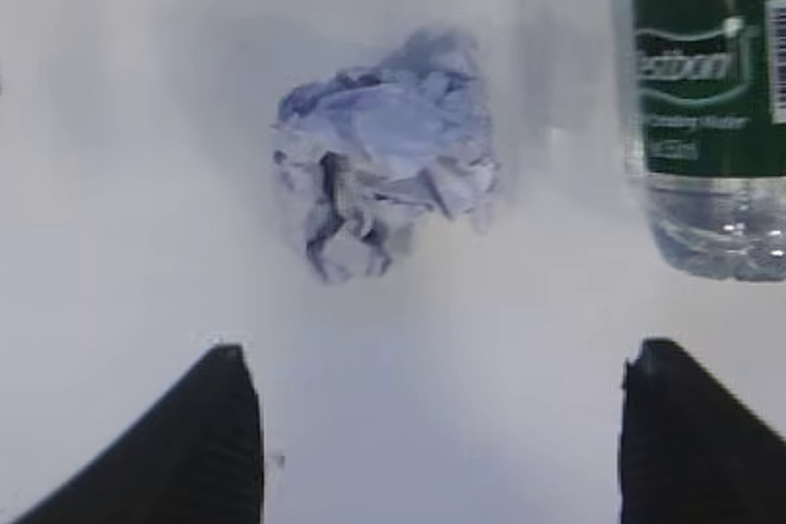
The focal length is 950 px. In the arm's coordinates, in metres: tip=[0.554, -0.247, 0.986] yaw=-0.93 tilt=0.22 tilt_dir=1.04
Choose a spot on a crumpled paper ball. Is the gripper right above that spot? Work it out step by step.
Crumpled paper ball: at (385, 150)
Going straight down, the gripper lands at: (468, 154)
Gap right in the image ~ -0.021 m
Gap up in the image ~ 0.004 m
Image right, in the arm's axes = (cos(yaw), sin(yaw)) = (cos(-0.93), sin(-0.93)) = (0.598, -0.802)
Image up, in the arm's axes = (-sin(yaw), cos(yaw)) = (0.802, 0.598)
Move = gap right * image right + gap up * image up = -0.021 * (0.598, -0.802) + 0.004 * (0.802, 0.598) = (-0.009, 0.019) m
New position = tip + move = (0.554, -0.247) + (-0.009, 0.019) = (0.545, -0.228) m
Distance to move = sqrt((-0.009)**2 + 0.019**2) = 0.021 m
Lined up (within 0.02 m)? 0.021 >= 0.02, so no
